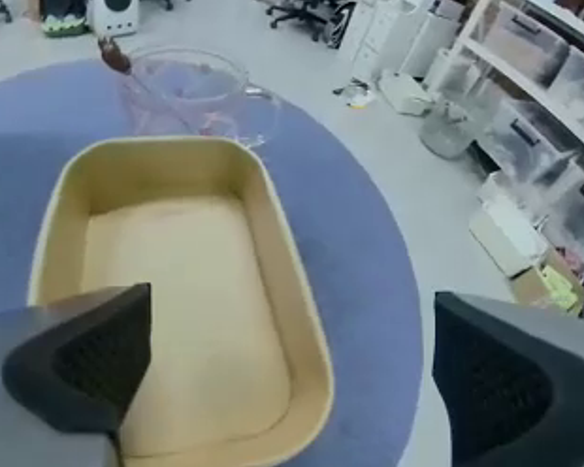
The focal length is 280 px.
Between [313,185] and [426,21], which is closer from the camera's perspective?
[313,185]

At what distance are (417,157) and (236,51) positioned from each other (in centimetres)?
134.4

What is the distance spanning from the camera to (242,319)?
0.583 ft

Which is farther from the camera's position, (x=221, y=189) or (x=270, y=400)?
(x=221, y=189)

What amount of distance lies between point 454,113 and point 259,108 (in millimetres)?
1393

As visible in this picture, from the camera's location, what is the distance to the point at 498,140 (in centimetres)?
127.0

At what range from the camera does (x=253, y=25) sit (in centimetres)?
190.5

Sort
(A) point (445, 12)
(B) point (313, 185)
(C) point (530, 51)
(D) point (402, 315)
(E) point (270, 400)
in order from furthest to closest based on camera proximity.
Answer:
(A) point (445, 12) > (C) point (530, 51) > (B) point (313, 185) > (D) point (402, 315) > (E) point (270, 400)

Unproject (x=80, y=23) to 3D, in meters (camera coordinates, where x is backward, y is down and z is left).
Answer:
(-1.237, -1.263, 1.403)

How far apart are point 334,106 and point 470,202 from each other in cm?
91.8

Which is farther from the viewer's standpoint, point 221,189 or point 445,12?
point 445,12

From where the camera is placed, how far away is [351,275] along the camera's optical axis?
21.7 centimetres

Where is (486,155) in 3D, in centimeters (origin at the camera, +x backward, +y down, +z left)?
(-163.3, -45.4, -130.3)

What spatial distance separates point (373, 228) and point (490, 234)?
123.8 centimetres

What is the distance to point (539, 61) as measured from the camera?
1027 mm

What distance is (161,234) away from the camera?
0.190 m

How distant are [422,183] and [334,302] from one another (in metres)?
1.327

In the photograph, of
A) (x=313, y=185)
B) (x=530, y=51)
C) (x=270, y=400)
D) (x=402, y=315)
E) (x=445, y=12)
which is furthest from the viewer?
(x=445, y=12)

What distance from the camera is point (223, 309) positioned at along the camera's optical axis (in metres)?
0.178

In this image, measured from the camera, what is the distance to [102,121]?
0.229m

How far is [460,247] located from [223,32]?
2.067 meters

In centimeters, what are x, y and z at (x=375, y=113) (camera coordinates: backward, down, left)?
(-158.1, -70.7, -51.9)

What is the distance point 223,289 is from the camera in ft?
0.603
